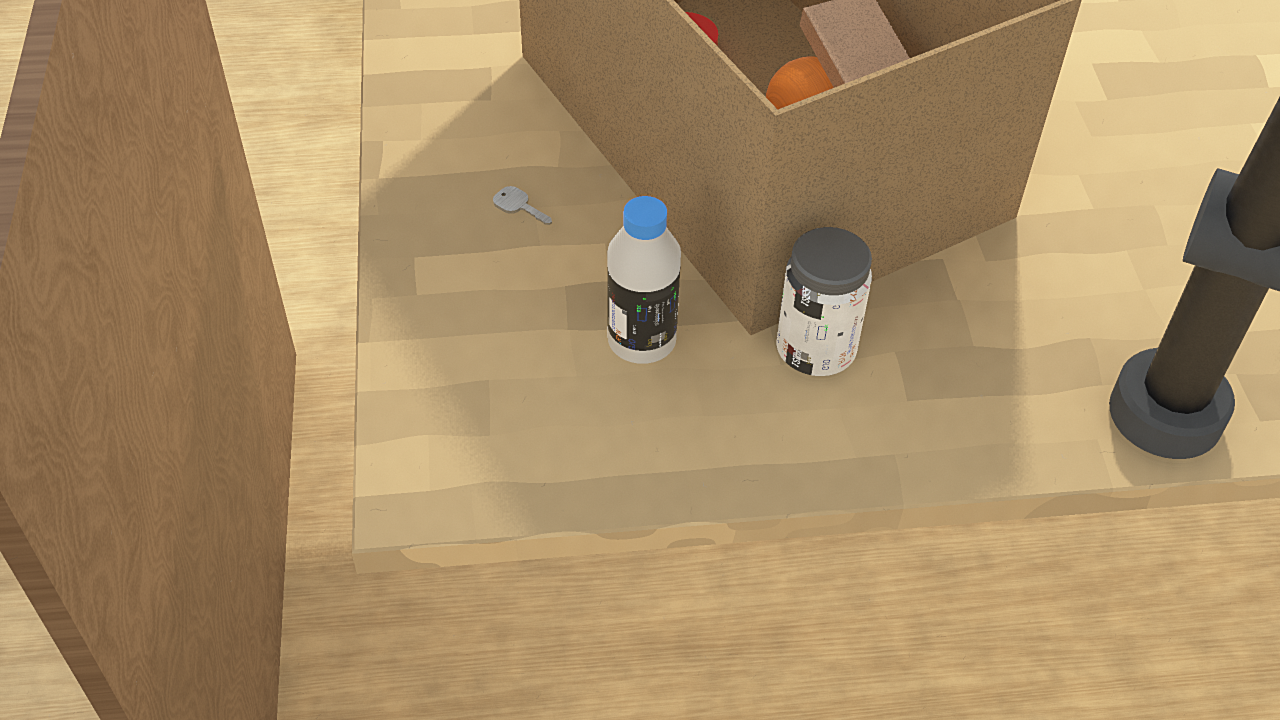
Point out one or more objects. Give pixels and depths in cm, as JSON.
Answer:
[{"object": "key", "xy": [516, 203], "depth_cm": 120.9}, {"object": "jar", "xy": [824, 301], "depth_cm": 103.4}]

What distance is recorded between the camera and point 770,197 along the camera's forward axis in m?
1.017

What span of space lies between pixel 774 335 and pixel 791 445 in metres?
0.104

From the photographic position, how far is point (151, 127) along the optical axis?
1.335 meters

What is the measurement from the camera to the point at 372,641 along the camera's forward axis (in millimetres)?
1811

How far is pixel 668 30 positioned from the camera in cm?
104.8

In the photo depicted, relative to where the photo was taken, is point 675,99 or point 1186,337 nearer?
point 1186,337

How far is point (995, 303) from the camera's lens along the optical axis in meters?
1.152

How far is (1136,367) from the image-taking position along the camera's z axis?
106.8 cm

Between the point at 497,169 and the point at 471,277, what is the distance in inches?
4.88

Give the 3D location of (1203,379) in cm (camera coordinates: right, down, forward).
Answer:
(38.6, 1.3, 101.2)

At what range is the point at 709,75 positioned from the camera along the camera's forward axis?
1.019 meters

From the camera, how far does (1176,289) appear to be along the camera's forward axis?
45.86 inches

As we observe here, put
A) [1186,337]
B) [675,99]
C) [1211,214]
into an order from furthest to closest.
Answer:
[675,99] → [1186,337] → [1211,214]

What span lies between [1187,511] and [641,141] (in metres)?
1.130

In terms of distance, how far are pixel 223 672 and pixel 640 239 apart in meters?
0.729

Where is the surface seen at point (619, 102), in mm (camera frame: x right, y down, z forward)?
(-16, -205, 1177)

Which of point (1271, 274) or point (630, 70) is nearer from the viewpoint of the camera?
point (1271, 274)
